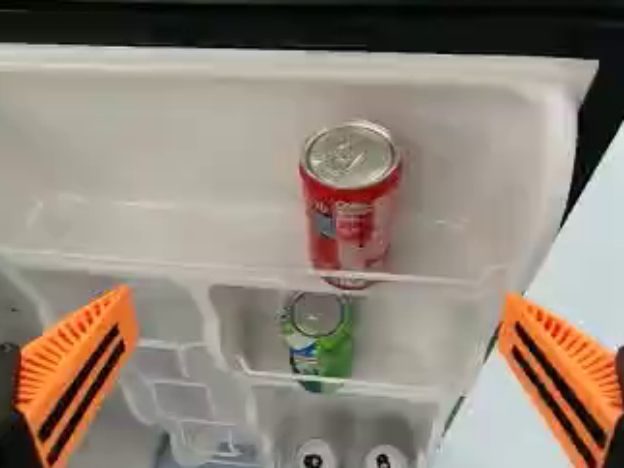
Q1. What would you say the width of the red can @ (x=350, y=200) is?
1) 1.9 inches
2) 1.3 inches
3) 2.8 inches
4) 0.9 inches
A1. 1)

Q2. The red can @ (x=350, y=200): how long?
1) 2.0 inches
2) 1.1 inches
3) 3.4 inches
4) 0.6 inches
A2. 3)

Q3. I want the one farther from the camera, the red can @ (x=350, y=200) or the green can @ (x=317, y=343).
1) the green can
2) the red can
A3. 1)

Q4. Straight-line distance, the red can @ (x=350, y=200) to the green can @ (x=317, y=343)?
1) 11.1 inches
2) 17.2 inches
3) 7.2 inches
A4. 3)

